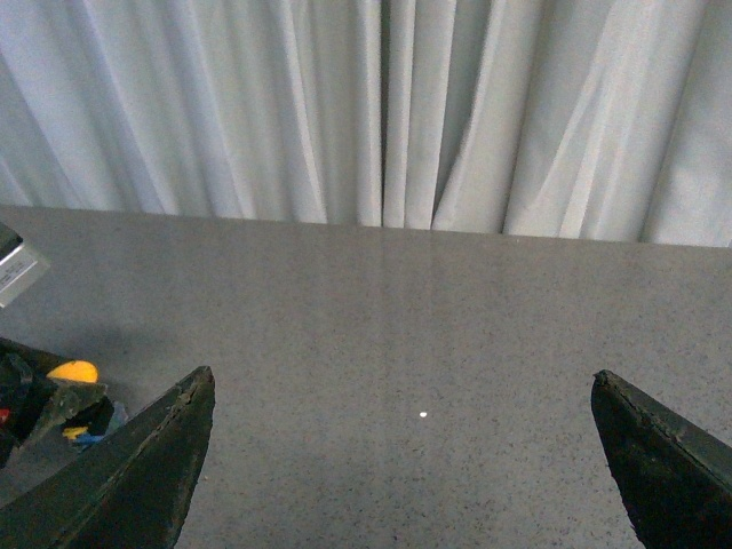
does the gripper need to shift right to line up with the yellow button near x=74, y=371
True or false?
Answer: False.
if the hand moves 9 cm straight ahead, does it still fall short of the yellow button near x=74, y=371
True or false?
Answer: True.
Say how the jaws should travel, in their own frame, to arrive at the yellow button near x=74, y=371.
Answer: Left: 22.8 cm; down: 16.1 cm; forward: 18.4 cm.
